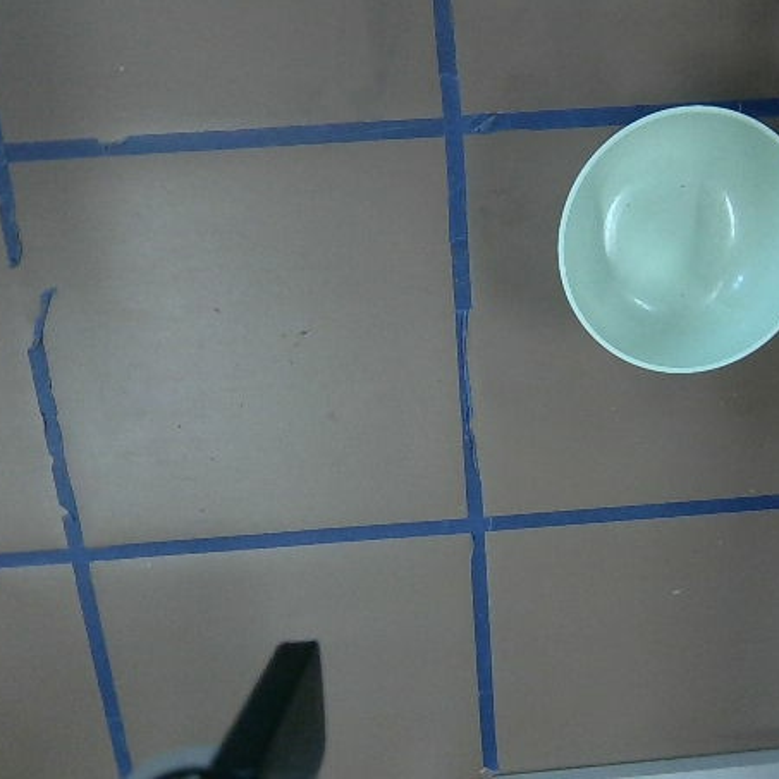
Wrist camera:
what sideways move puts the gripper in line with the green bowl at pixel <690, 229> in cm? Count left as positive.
-9.5
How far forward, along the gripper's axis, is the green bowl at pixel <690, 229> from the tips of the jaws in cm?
30.8
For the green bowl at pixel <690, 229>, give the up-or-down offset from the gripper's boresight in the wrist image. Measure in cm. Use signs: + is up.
10.2
